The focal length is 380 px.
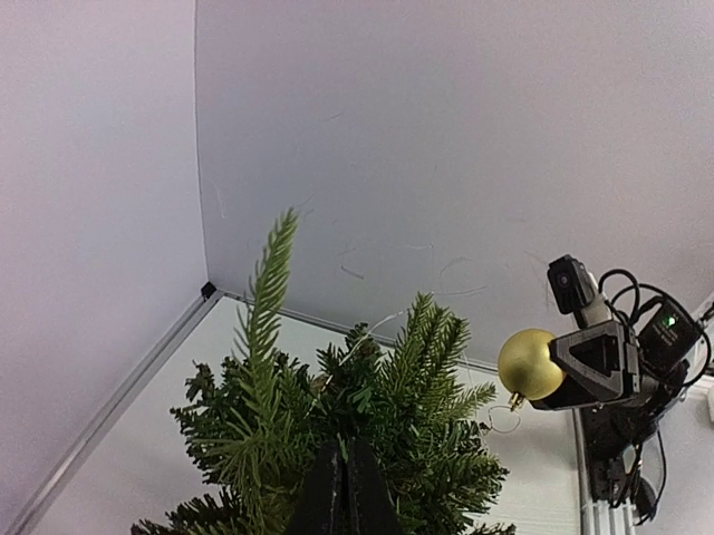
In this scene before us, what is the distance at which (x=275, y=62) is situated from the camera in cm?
50.6

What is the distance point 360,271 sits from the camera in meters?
0.65

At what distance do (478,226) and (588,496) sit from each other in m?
0.46

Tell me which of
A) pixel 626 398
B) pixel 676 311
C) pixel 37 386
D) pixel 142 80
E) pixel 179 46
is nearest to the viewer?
pixel 626 398

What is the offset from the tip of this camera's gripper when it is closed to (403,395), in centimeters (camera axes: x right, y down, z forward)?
(3.1, 2.0, 10.3)

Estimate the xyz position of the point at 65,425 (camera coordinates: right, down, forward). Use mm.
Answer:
(-411, 240, 417)

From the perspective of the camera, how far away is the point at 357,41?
46.3 cm

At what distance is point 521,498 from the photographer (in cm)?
43.0

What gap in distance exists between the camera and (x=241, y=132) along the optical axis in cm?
57.7

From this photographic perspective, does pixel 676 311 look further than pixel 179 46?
No

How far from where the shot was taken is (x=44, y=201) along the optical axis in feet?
1.13

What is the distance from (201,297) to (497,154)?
61.4 cm

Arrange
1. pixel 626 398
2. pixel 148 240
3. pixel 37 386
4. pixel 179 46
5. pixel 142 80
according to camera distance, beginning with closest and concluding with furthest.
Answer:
pixel 626 398 → pixel 37 386 → pixel 142 80 → pixel 179 46 → pixel 148 240

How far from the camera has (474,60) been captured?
17.17 inches

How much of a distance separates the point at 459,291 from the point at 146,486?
1.853 feet

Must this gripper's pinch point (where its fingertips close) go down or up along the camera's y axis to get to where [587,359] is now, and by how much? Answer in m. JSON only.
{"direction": "down", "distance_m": 0.029}

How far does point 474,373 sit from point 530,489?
0.24 metres

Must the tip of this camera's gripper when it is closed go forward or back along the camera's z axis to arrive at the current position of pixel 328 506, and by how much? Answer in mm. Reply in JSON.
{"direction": "back", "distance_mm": 30}

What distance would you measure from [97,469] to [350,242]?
531 millimetres

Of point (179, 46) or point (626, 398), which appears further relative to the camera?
point (179, 46)

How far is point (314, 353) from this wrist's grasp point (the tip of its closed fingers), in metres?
0.56

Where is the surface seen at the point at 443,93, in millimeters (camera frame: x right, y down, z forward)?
(133, -229, 471)

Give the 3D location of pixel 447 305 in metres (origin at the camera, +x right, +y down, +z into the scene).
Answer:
(0.177, 0.077, 0.641)

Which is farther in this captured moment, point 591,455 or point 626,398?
point 591,455

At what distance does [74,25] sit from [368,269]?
0.57 metres

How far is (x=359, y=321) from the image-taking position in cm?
70.9

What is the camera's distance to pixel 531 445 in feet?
1.66
